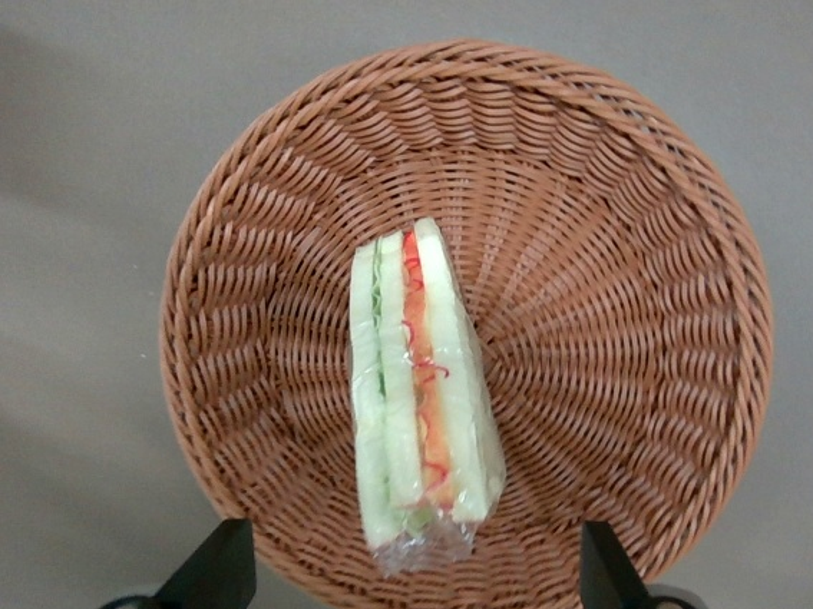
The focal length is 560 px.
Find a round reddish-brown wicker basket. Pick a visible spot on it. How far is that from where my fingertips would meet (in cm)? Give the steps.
Where the fingertips would meet: pixel (421, 529), depth ≈ 16.3 cm
Round reddish-brown wicker basket: pixel (631, 287), depth ≈ 29.2 cm
Ahead = object depth − fingertip depth = 29.2 − 16.3 = 12.9 cm
Right of the fingertips ≈ 10.1 cm
Down from the fingertips ≈ -8.6 cm
Straight-line distance = √(ahead² + right² + down²) = √(12.9² + 10.1² + (-8.6)²) = 18.5 cm
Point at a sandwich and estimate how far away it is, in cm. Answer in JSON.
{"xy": [416, 416], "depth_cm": 21.8}
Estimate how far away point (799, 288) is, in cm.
30.3
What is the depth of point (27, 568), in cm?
36.7
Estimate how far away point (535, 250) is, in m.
0.292
